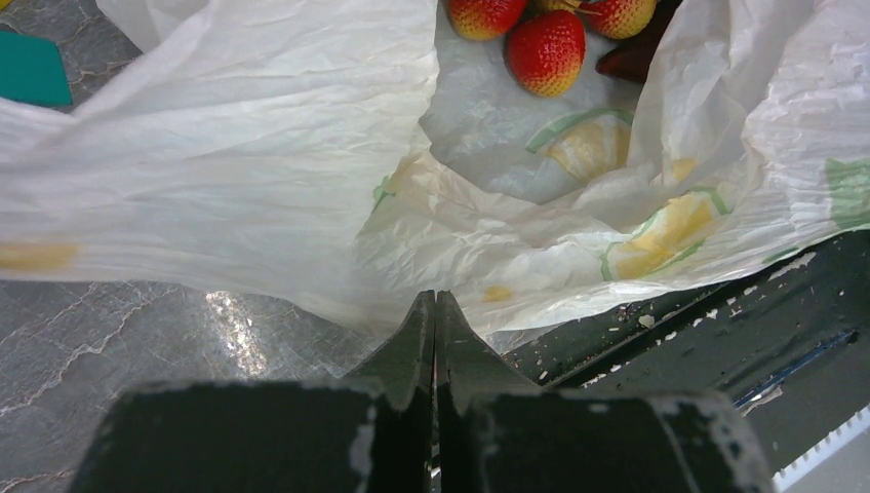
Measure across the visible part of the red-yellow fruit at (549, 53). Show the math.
Physical size ≈ 3.6 cm
Endpoints: (507, 53), (584, 53)
Size in the image = 584 - 507 = 77 px
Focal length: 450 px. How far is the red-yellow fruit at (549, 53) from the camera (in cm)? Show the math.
Depth = focal length * physical size / size in the image = 450 * 3.6 / 77 = 21.0 cm
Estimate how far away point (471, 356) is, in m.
0.092
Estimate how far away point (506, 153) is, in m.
0.228
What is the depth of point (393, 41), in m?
0.138
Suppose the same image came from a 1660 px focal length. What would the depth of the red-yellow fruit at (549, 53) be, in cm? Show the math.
Depth = focal length * physical size / size in the image = 1660 * 3.6 / 77 = 77.6 cm
